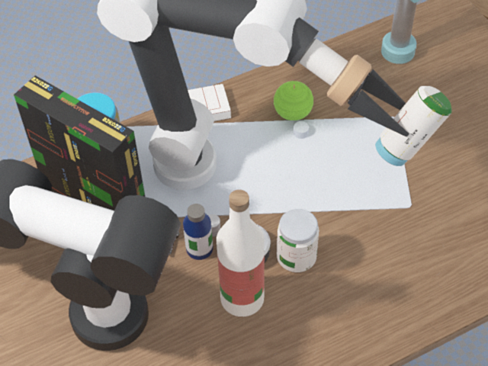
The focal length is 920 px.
I wonder if the bottle located at x=241, y=259 is further away from the camera than the cap located at x=300, y=130. Reply YES or NO.
Answer: NO
Is the surface at x=181, y=46 or is the jar located at x=415, y=123 the farther one from the camera?
Answer: the surface at x=181, y=46
Estimate, in the real 3D scene, the distance from the surface at x=297, y=245 to the bottle located at x=241, y=259. I need it in meters.
Answer: 0.16 m
Figure out whether the surface at x=366, y=103 or the surface at x=94, y=27 is nearer the camera.
Answer: the surface at x=366, y=103
Tell me the distance between the cap located at x=300, y=130 and the jar located at x=415, y=123. I need it in meters.
Answer: 0.39 m
Give me the range from the camera to the surface at x=194, y=149. I need it in meters.
Answer: 1.65 m
What's the range from the camera to the surface at x=297, y=245 in meters?
Answer: 1.57 m
